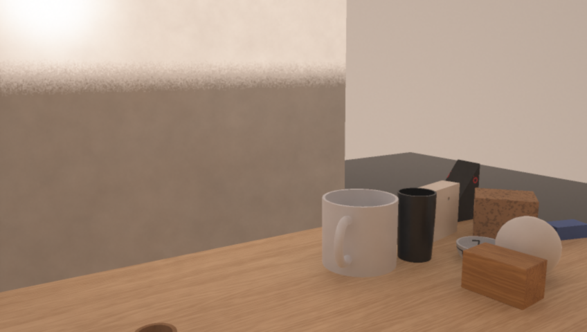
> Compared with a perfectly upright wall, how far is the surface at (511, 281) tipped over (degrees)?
0 deg
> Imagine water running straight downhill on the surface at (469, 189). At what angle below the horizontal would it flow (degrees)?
89 deg
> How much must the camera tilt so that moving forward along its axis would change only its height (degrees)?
79 deg
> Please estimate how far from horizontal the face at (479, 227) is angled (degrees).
90 deg
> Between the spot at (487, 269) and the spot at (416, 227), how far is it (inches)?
4 inches
